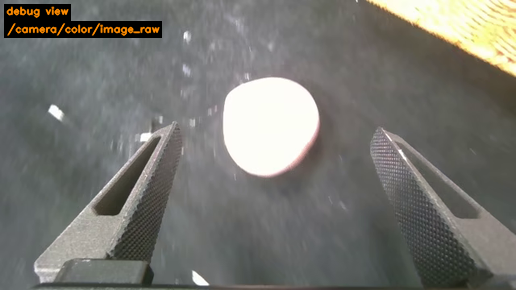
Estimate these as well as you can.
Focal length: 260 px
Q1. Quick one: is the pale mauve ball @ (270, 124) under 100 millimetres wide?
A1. yes

